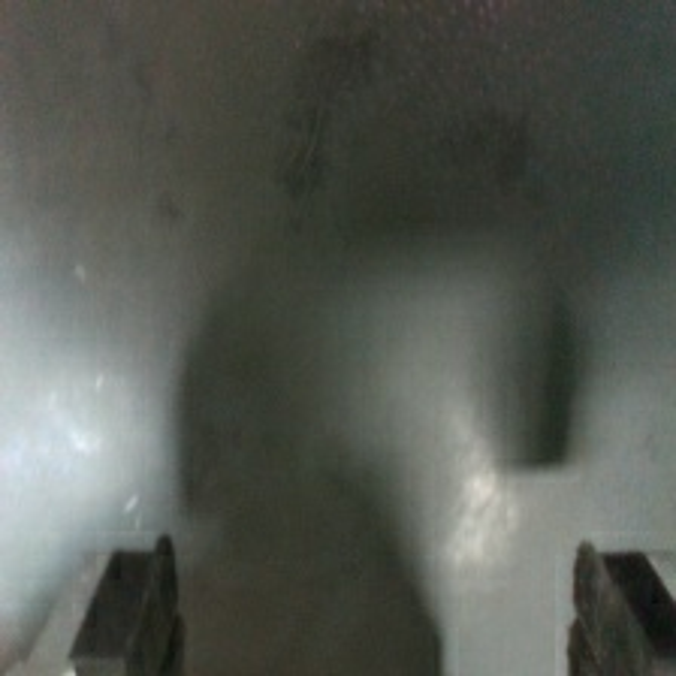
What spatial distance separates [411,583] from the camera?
101 millimetres

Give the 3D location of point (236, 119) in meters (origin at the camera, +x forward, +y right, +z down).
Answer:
(0.079, -0.018, -0.020)

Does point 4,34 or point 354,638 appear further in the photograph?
point 354,638

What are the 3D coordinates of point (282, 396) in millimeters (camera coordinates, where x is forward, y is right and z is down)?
(91, -12, 7)

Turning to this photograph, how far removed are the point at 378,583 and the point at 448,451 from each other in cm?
2.2

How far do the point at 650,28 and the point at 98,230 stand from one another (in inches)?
3.74

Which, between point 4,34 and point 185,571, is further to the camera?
point 185,571

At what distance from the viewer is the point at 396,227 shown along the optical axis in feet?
0.28

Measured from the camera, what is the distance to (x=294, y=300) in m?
0.09

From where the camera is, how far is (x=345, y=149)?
8.1 cm

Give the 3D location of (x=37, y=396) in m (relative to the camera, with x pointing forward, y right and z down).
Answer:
(0.089, -0.057, 0.007)

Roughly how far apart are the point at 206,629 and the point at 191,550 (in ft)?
0.04

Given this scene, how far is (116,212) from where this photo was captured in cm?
8.2

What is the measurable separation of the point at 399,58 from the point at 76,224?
0.06m

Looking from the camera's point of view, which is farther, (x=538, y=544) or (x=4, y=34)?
(x=538, y=544)

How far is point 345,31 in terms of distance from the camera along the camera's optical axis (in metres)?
0.08

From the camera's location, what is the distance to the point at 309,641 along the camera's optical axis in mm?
104

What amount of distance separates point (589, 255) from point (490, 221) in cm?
1.9

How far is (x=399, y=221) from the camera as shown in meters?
0.08

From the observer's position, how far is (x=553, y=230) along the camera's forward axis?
86mm

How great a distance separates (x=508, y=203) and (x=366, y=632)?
5.8cm
